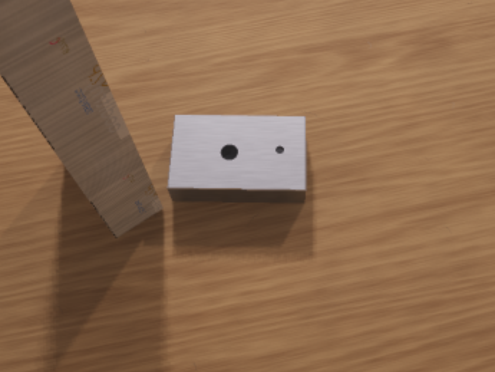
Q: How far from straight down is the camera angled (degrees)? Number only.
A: 23
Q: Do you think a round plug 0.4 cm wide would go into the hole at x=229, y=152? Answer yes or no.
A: yes
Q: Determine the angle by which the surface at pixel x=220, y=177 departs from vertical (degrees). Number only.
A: 90
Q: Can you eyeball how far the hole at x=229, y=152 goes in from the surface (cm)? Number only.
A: 1.1
